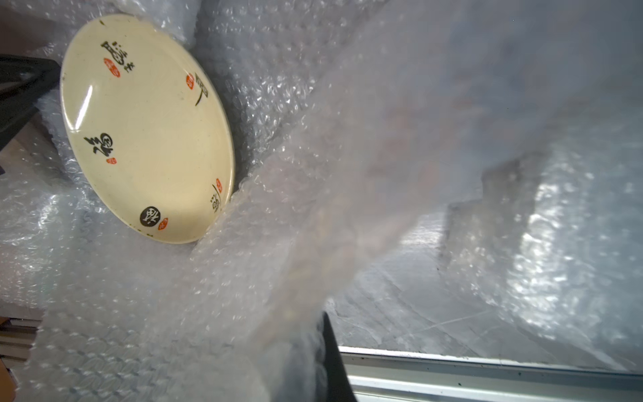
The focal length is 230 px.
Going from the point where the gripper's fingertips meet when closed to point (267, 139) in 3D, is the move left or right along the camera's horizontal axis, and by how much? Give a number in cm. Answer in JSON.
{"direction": "left", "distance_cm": 3.6}

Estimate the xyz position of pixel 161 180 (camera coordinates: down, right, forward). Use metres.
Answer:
(-0.014, -0.137, 0.201)

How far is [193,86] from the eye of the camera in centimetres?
16.0

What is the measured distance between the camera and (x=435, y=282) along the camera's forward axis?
0.161 m

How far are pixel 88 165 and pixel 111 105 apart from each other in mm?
56

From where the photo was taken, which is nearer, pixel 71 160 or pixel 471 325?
pixel 471 325

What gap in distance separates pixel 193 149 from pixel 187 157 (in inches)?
0.41

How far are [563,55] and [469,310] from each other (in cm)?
15.0

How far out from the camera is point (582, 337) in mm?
145

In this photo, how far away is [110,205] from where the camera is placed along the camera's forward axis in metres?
0.203

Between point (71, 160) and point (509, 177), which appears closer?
point (509, 177)

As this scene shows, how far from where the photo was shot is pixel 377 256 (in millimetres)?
168

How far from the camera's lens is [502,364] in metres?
0.165

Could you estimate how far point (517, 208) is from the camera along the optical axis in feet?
0.445

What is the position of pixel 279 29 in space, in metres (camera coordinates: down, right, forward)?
(-0.100, -0.023, 0.144)

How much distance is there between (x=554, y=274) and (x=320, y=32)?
0.660ft

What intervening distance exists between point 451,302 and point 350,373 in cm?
11.2

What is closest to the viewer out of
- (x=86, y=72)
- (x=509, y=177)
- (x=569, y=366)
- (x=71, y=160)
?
(x=509, y=177)

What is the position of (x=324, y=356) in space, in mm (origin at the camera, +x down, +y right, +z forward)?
(46, 3, 70)

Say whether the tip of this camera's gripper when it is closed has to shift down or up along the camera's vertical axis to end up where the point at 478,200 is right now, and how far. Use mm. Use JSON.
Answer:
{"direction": "up", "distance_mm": 49}

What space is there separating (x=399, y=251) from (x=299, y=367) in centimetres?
11.7

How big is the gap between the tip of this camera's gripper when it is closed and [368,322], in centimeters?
10.9

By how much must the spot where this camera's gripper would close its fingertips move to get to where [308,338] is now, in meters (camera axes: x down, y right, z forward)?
(-0.005, -0.003, -0.018)

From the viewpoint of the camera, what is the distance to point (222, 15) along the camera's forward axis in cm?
15.1

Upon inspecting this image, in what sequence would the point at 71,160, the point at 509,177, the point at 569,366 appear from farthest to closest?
the point at 71,160 → the point at 569,366 → the point at 509,177

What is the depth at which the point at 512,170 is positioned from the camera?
0.131m

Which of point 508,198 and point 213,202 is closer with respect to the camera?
point 508,198
